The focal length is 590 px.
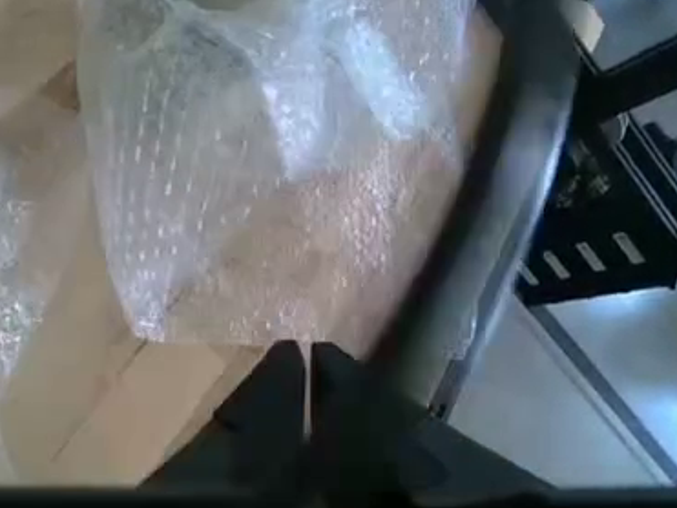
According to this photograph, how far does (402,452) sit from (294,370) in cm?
2.8

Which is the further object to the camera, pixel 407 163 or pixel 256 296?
pixel 407 163

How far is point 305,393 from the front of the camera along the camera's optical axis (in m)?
0.085

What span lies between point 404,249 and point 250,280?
134 millimetres

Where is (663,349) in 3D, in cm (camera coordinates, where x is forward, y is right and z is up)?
(223.2, 112.9, -34.0)

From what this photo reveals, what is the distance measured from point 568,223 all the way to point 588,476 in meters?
1.370

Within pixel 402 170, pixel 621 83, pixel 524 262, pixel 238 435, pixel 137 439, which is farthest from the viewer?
pixel 524 262

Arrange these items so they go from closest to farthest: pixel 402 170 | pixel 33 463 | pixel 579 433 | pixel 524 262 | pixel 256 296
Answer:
pixel 33 463, pixel 256 296, pixel 402 170, pixel 524 262, pixel 579 433

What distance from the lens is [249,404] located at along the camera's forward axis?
0.250 ft

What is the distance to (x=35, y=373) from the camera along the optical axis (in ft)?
0.864

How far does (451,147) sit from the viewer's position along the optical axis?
50.5cm

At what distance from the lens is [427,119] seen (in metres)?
0.490

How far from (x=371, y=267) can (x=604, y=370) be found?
179.4 cm

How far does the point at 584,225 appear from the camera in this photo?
0.687 metres

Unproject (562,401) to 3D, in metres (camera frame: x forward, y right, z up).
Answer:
(1.803, 0.643, -0.429)

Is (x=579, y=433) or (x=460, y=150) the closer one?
(x=460, y=150)

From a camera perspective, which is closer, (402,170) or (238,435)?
(238,435)

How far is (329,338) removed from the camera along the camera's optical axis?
378mm

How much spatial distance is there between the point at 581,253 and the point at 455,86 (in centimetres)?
29.2

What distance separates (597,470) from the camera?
1.831 metres

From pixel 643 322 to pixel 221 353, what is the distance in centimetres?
217.4

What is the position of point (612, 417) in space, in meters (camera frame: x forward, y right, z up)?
(1.943, 0.839, -0.509)

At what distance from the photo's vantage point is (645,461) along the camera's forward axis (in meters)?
2.000
